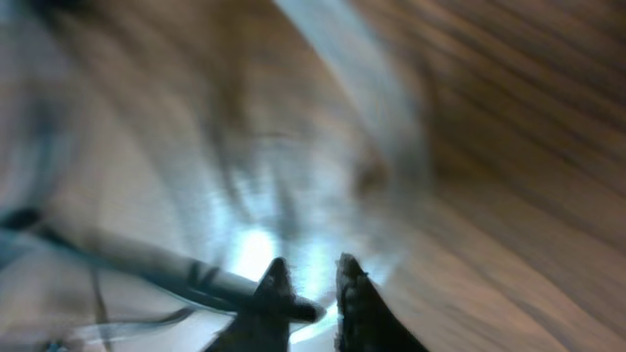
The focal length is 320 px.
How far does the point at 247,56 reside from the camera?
125mm

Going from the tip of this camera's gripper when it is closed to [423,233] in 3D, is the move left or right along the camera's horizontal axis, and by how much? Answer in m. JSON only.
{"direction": "right", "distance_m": 0.044}

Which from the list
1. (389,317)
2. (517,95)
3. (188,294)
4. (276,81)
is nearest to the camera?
(389,317)

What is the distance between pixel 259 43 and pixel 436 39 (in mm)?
64

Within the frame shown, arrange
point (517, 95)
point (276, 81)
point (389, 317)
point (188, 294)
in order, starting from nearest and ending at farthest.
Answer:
point (389, 317) → point (517, 95) → point (276, 81) → point (188, 294)

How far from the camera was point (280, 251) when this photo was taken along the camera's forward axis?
0.462 feet

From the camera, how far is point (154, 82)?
5.43 inches

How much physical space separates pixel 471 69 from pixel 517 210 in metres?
0.052

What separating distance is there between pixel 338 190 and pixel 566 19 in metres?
0.091

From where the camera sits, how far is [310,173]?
128mm

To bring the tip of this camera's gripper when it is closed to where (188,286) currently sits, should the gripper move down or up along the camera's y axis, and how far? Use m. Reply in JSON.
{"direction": "down", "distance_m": 0.022}

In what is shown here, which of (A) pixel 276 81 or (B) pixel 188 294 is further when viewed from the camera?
(B) pixel 188 294

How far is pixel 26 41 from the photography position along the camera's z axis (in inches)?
5.98

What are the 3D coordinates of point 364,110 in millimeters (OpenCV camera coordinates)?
(20, -24, 118)

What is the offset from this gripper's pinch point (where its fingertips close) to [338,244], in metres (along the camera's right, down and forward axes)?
(0.012, -0.006, 0.037)

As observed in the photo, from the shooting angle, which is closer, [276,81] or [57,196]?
[276,81]

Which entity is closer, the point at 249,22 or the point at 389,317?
the point at 389,317

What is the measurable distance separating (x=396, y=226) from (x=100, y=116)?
144mm

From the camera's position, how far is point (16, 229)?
18.7cm

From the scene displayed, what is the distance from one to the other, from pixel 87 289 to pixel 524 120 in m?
0.232

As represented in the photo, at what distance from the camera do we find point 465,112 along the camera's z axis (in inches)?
4.29

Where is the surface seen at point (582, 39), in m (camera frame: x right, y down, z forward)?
(0.083, -0.041, 0.096)

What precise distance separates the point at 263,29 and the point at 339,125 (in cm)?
4.7

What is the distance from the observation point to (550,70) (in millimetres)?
100

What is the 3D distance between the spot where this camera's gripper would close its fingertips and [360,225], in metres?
0.041

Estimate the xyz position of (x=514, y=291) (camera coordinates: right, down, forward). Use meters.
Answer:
(0.077, 0.044, 0.119)

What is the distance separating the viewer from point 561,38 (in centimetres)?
9.7
